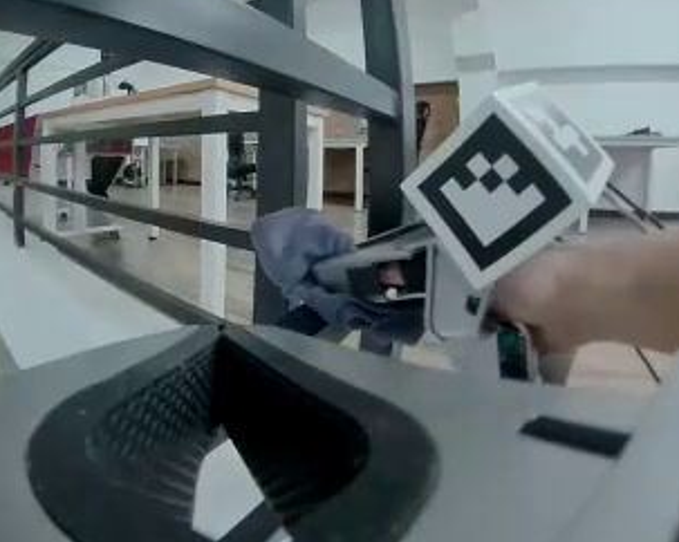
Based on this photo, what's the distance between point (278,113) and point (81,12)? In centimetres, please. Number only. 35
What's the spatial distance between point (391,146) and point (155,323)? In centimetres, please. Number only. 76
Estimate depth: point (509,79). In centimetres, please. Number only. 350
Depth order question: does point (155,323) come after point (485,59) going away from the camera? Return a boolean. False
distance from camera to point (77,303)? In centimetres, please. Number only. 84
